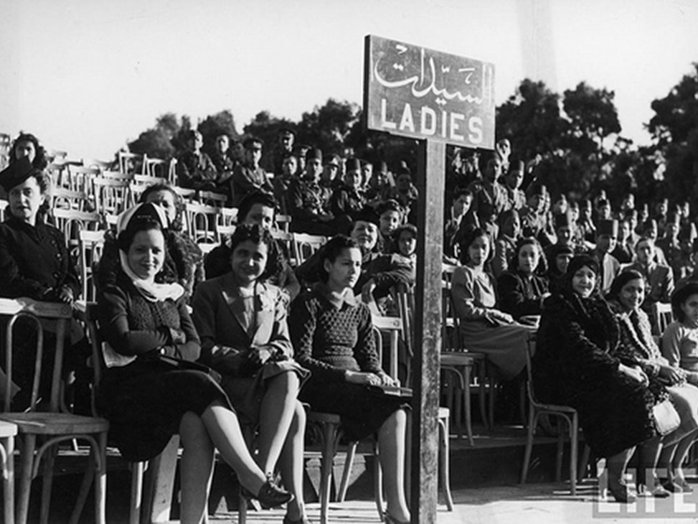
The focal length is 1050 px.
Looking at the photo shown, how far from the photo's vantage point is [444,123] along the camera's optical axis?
3149mm

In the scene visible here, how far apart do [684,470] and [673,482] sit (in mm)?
651

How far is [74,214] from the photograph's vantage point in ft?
19.5

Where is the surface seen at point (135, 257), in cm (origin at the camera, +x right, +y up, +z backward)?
(-80, 2, -392)

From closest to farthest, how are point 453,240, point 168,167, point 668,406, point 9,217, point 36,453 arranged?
point 36,453, point 9,217, point 668,406, point 453,240, point 168,167

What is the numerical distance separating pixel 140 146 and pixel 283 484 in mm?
16124

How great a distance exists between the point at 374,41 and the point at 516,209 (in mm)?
7296

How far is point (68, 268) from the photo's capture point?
4804 mm

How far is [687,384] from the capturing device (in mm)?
6071

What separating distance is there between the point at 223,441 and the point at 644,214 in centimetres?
1044

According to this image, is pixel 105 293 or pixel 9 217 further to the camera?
pixel 9 217

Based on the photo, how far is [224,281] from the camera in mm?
4289

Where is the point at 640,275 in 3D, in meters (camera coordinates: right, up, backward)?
(1.64, -0.07, -5.93)

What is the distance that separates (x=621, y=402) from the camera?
546cm

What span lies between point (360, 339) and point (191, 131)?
6412 millimetres

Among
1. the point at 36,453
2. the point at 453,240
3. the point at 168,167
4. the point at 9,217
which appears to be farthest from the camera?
the point at 168,167

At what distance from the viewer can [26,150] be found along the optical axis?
762 cm

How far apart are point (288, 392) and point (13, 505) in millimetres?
1056

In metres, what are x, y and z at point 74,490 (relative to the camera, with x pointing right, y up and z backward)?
(-1.05, -0.88, -4.04)

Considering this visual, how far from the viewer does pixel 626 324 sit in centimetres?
585

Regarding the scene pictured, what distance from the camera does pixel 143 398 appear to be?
3.69 metres

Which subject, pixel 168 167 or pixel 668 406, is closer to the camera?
pixel 668 406

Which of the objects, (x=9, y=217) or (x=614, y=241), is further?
(x=614, y=241)
